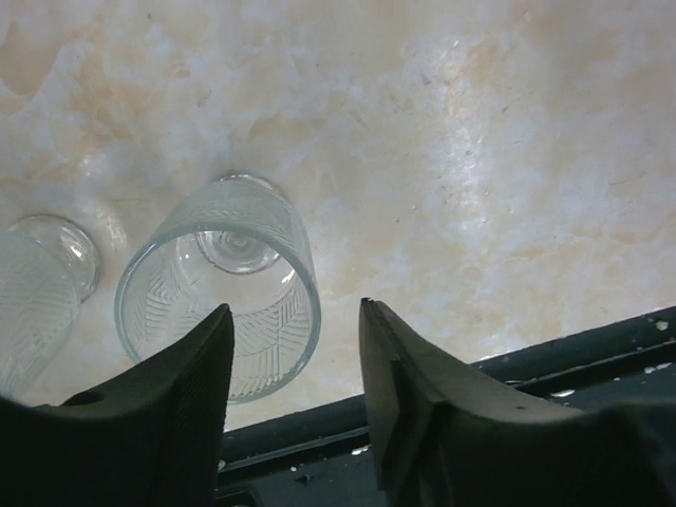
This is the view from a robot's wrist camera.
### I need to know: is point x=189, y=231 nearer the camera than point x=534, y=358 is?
Yes.

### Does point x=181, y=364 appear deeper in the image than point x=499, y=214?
No.

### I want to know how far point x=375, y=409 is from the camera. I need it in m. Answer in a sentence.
The depth of point x=375, y=409 is 0.121 meters.

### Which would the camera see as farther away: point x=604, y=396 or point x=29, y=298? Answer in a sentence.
Out of point x=604, y=396 and point x=29, y=298, the one further from the camera is point x=604, y=396.

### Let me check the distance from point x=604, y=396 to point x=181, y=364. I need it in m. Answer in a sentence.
As the crow flies, point x=604, y=396 to point x=181, y=364 is 0.317 meters.

